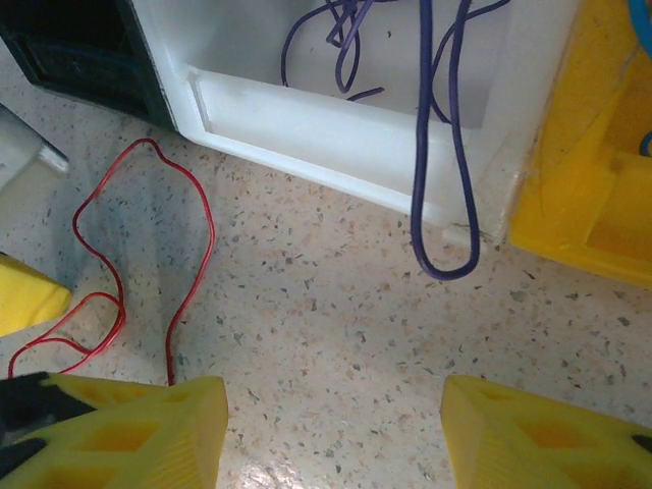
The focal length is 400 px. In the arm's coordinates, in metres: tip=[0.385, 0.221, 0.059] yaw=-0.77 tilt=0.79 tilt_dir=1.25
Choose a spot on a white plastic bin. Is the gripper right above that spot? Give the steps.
White plastic bin: pixel (307, 116)
Going straight down, the gripper lands at: (388, 379)
Error right in the image ≈ -0.008 m
Error up in the image ≈ 0.076 m
Image right, in the arm's axes = (cos(yaw), sin(yaw)) = (cos(-0.77), sin(-0.77)) = (0.718, -0.696)
Image up, in the arm's axes = (-sin(yaw), cos(yaw)) = (0.696, 0.718)
Move = error right × image right + error up × image up = -0.008 × (0.718, -0.696) + 0.076 × (0.696, 0.718) = (0.047, 0.060) m
Goal = tip + move = (0.385, 0.221) + (0.047, 0.060) = (0.432, 0.281) m
Distance to move = √(0.047² + 0.060²) = 0.076 m
Lined up (within 0.02 m)? 0.076 ≥ 0.02, so no
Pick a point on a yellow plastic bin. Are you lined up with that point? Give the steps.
Yellow plastic bin: pixel (601, 195)
Going straight down, the gripper lands at: (388, 379)
Error right in the image ≈ 0.058 m
Error up in the image ≈ 0.039 m
Image right, in the arm's axes = (cos(yaw), sin(yaw)) = (cos(-0.77), sin(-0.77)) = (0.718, -0.696)
Image up, in the arm's axes = (-sin(yaw), cos(yaw)) = (0.696, 0.718)
Move = error right × image right + error up × image up = 0.058 × (0.718, -0.696) + 0.039 × (0.696, 0.718) = (0.069, -0.012) m
Goal = tip + move = (0.385, 0.221) + (0.069, -0.012) = (0.454, 0.209) m
Distance to move = √(0.069² + (-0.012)²) = 0.070 m
Lined up (within 0.02 m)? 0.070 ≥ 0.02, so no
